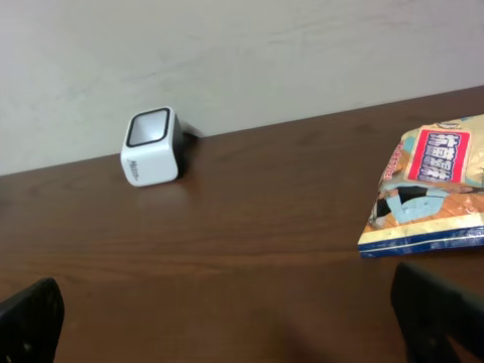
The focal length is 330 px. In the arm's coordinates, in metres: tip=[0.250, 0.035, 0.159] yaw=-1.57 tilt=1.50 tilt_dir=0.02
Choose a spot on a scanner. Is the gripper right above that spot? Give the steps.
Scanner: at (150, 148)
Where the gripper would land: below the image
Gap right in the image: about -0.130 m
Gap up in the image: about 0.385 m
Image right, in the arm's axes = (cos(yaw), sin(yaw)) = (cos(-1.57), sin(-1.57)) = (0.001, -1.000)
Image up, in the arm's axes = (-sin(yaw), cos(yaw)) = (1.000, 0.001)
Move = gap right * image right + gap up * image up = -0.130 * (0.001, -1.000) + 0.385 * (1.000, 0.001) = (0.385, 0.130) m
New position = tip + move = (0.250, 0.035) + (0.385, 0.130) = (0.635, 0.165) m
Distance to move = sqrt(0.385^2 + 0.130^2) = 0.406 m
Lined up (within 0.02 m)? 0.406 >= 0.02, so no
